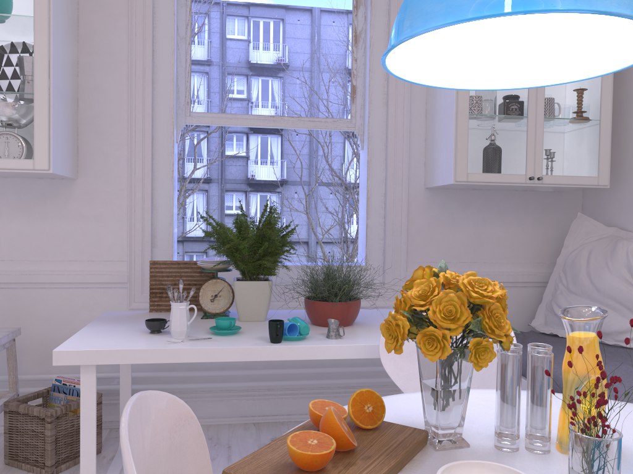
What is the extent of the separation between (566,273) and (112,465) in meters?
2.37

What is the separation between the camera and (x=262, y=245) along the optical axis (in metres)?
2.31

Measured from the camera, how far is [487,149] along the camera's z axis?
8.60 ft

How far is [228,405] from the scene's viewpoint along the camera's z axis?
2.86 meters

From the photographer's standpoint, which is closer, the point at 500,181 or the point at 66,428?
the point at 66,428

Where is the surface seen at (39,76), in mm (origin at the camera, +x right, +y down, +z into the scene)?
(-1167, -675, 2307)

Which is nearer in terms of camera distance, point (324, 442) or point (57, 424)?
point (324, 442)

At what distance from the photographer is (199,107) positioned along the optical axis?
2.94 metres

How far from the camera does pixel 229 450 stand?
2481 mm

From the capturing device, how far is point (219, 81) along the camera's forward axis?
2950mm

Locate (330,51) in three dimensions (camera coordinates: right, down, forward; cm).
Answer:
(8, -103, 303)

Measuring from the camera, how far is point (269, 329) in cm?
192

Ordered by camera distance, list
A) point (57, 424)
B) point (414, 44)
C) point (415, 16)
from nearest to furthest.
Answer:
point (415, 16) → point (414, 44) → point (57, 424)

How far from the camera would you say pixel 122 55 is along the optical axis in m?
2.73

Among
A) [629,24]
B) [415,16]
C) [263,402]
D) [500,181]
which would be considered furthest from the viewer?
[263,402]

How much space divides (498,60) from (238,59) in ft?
6.01

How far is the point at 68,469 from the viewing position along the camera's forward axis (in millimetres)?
2269

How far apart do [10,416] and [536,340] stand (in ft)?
7.84

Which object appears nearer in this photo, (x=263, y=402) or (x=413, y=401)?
(x=413, y=401)

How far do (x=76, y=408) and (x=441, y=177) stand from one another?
201 centimetres

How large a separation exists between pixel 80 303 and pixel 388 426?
2.13m

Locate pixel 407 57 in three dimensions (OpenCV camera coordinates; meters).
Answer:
(0.22, -0.45, 1.36)

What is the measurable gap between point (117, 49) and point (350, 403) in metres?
2.34
